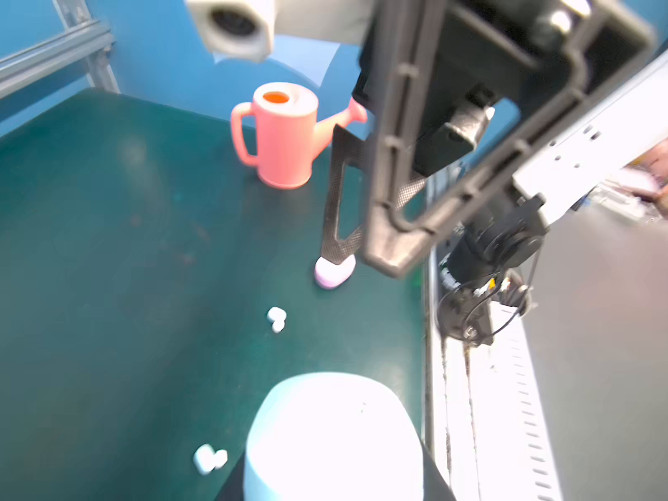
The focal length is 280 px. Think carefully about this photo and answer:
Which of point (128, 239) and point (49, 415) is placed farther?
point (128, 239)

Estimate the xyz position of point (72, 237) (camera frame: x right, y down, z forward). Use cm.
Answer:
(-33.5, -1.5, 35.0)

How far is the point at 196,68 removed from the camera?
551mm

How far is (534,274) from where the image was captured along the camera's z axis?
454mm

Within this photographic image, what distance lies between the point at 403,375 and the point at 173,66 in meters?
0.649

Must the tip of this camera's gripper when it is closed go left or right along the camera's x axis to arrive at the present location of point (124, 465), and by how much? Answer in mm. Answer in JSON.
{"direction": "left", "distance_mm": 179}

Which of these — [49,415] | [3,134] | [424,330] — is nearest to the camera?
[49,415]

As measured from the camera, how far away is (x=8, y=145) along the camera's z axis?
1.410ft

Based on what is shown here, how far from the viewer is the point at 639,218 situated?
594 millimetres

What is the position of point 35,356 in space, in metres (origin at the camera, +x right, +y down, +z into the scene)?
(-0.297, 0.098, 0.262)

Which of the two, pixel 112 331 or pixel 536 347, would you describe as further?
pixel 536 347

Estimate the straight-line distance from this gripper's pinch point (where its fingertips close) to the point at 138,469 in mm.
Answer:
244

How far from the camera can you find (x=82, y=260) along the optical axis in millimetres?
333

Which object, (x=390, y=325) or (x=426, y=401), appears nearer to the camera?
(x=426, y=401)

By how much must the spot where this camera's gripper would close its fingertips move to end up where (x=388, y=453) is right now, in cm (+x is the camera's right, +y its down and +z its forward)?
(1.6, -1.1, -2.5)

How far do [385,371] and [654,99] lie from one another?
330mm

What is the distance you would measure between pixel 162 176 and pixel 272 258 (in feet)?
0.756

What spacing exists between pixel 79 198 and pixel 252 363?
34.0 cm

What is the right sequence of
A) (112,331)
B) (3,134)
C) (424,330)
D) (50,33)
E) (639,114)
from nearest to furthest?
(639,114), (112,331), (424,330), (3,134), (50,33)

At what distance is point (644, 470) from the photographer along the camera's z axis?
0.300 metres

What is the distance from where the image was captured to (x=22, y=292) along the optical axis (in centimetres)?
29.8

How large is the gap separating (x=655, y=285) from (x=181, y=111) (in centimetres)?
90.0

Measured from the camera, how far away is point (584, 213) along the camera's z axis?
0.587 m

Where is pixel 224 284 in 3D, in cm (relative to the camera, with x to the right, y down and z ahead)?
(-13.8, 4.1, 34.8)

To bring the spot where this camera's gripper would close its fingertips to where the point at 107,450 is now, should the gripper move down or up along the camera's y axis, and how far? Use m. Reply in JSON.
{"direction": "down", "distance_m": 0.107}

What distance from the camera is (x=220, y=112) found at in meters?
0.599
